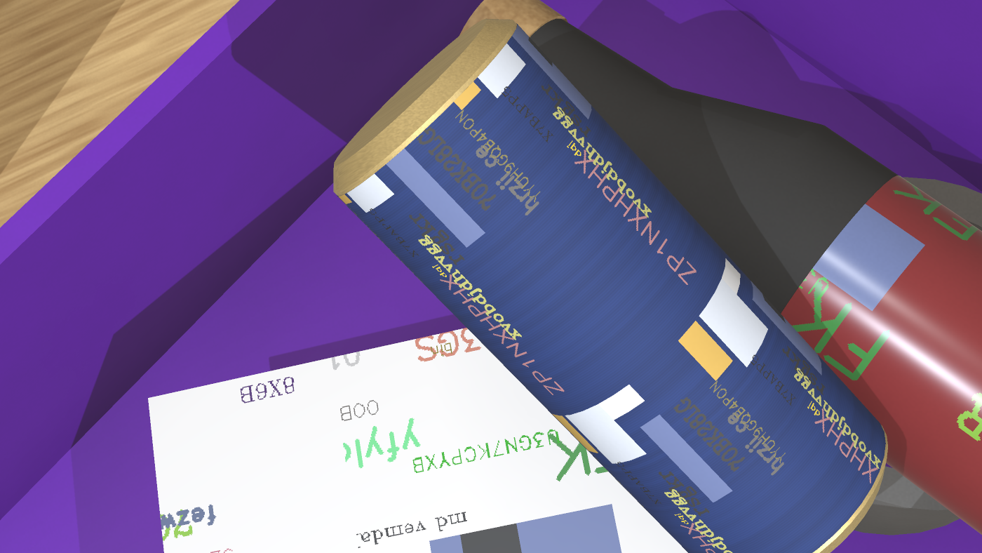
### Note to self: check how much farther the spot at [205, 535] is from the camera than the spot at [658, 498]. (Unit: cm) Number only.
5.3

### Note to self: check how much farther the spot at [100, 332] is from the camera than the spot at [376, 165]. (Unit: cm) Number only.
11.1

### Note to self: check how much farther the spot at [705, 47] is from the camera than the spot at [616, 437]. (Unit: cm) Number only.
16.8

### Note to self: check how much farther the spot at [91, 417] is from the camera than the can @ [611, 302]. (Unit: cm) Number only.
13.9

### Next, the distance between the can @ [611, 302] and the spot at [658, 498]. (Unit: cm) Number only.
5.0

